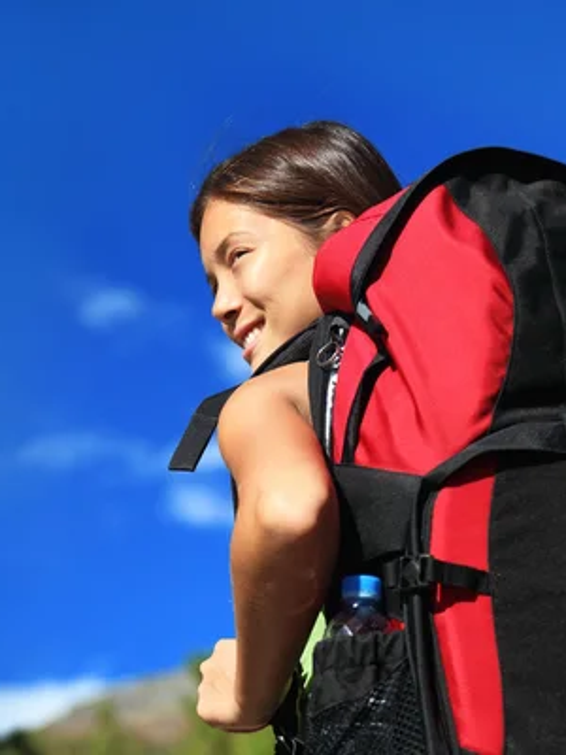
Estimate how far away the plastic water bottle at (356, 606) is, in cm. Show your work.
Opposite edges: (356, 574), (356, 635)
Physical span ≈ 10.9 cm
Span in the image = 635 - 574 = 61 px
Focal length ≈ 1250 px
Distance = focal length · physical span / span in the image = 1250 · 10.9 / 61 = 223.4 cm
